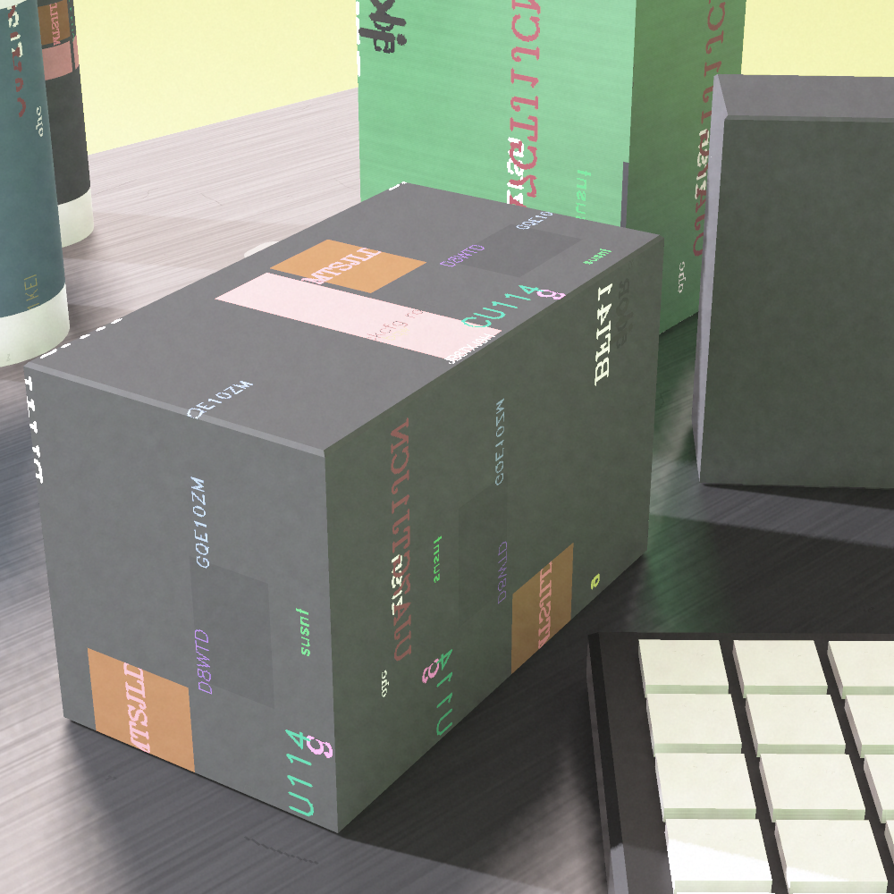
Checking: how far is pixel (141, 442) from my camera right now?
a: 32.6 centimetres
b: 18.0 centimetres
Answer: a
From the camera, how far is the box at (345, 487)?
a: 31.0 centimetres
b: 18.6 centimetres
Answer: a
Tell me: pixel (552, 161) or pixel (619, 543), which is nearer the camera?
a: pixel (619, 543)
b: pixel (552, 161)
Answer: a
